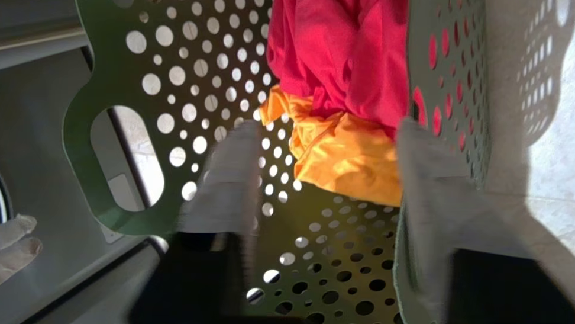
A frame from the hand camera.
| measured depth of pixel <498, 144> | 18 in. |
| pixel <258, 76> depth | 18 in. |
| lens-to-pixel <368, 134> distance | 16 in. |
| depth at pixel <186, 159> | 16 in. |
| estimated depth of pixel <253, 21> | 18 in. |
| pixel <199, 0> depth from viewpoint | 15 in. |
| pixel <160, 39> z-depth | 15 in. |
